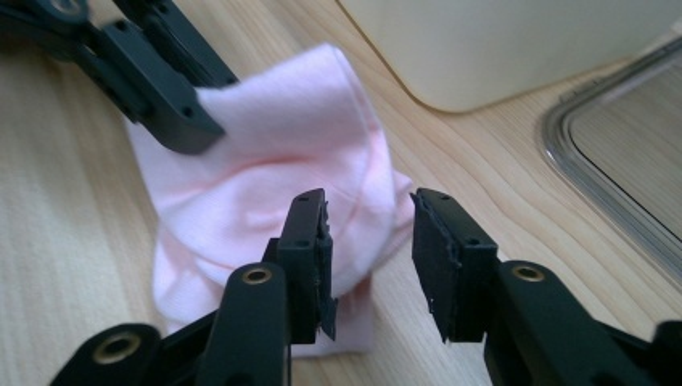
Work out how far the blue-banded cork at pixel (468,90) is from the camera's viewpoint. I don't see the blue-banded cork anywhere in the frame.
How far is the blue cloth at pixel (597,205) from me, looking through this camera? I can't tell, because I don't see any blue cloth.
